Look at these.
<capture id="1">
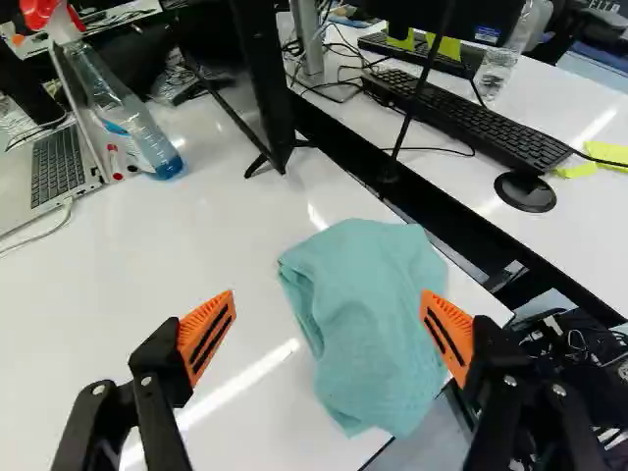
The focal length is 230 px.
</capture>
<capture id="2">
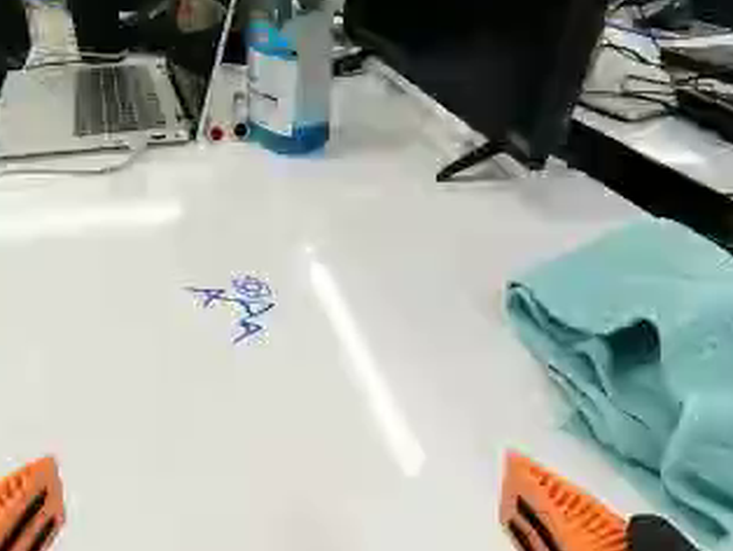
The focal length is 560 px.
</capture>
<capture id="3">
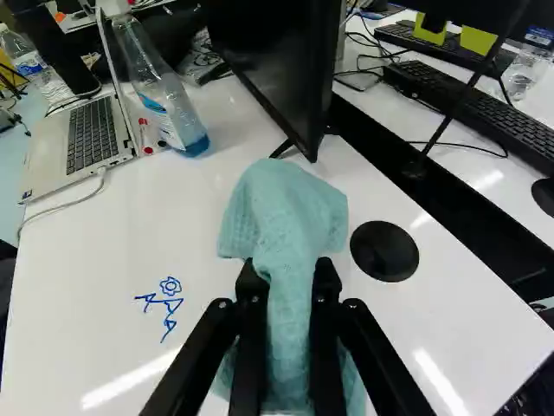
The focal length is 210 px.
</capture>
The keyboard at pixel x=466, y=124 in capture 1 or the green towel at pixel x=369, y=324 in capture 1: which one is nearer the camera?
green towel

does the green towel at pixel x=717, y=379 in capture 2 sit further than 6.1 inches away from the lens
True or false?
true

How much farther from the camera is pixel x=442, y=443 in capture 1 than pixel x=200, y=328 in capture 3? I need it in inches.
26.7

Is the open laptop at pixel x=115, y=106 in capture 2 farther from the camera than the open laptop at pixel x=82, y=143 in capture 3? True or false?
true

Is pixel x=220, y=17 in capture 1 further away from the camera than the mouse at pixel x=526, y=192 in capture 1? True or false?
false

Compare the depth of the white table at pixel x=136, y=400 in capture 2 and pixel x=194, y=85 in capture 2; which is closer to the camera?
white table at pixel x=136, y=400 in capture 2

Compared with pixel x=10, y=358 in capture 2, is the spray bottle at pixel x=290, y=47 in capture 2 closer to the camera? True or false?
false

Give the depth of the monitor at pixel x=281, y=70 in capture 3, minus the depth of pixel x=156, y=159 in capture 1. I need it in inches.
-5.0

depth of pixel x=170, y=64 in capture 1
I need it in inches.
27.0

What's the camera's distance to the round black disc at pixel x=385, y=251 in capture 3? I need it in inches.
11.0

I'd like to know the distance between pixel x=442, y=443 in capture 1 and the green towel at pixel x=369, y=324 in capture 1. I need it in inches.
35.6

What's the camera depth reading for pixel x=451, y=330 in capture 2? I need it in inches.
15.2

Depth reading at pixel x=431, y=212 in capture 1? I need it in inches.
16.2

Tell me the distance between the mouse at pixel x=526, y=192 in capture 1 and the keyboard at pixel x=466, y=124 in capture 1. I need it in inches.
6.3

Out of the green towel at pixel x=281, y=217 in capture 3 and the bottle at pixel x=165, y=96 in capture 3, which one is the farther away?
bottle

